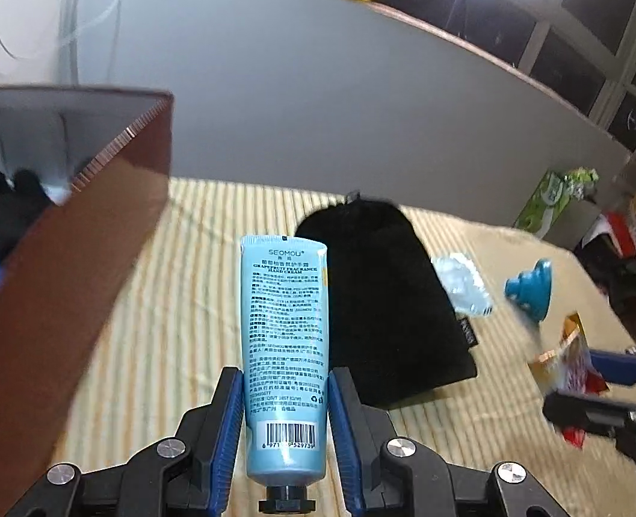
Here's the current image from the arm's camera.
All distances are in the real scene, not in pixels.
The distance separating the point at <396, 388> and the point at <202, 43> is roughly 586 mm.
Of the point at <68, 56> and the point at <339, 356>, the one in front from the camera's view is the point at <339, 356>.
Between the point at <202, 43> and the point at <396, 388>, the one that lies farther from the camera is the point at <202, 43>.
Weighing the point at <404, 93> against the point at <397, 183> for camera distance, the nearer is the point at <404, 93>.
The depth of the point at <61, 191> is 269 mm.
